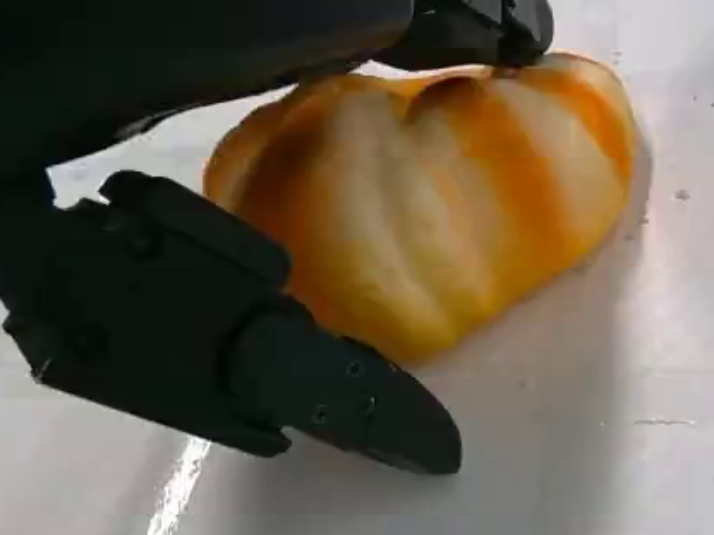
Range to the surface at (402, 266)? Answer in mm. I'd say 133 millimetres.
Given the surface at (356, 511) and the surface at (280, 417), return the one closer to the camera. It looks like the surface at (280, 417) is nearer.
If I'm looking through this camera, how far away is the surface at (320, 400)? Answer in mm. Somewhere near 101 millimetres.
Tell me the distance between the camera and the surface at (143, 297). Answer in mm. It's roughly 86 millimetres from the lens.
